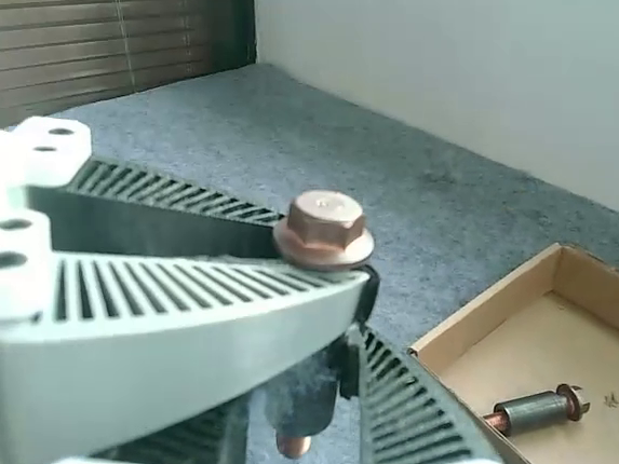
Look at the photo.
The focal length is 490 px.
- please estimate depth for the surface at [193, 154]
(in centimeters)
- About 58.0 cm.
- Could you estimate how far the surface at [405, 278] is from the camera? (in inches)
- About 15.3 in.
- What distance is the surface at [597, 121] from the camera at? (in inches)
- About 18.1 in.
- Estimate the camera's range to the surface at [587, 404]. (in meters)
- About 0.275 m.
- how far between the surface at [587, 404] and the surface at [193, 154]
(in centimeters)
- About 46.6 cm.
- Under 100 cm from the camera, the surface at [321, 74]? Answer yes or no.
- Yes.
